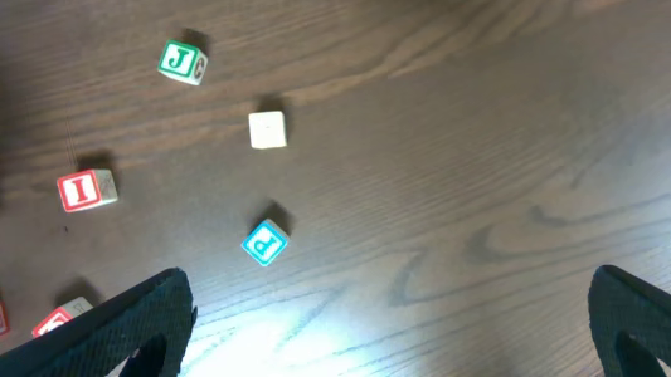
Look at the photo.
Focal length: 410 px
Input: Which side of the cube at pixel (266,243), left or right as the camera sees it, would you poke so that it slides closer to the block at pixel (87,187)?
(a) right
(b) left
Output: (a)
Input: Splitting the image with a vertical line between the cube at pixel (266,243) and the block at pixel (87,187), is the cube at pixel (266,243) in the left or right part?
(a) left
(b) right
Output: (b)
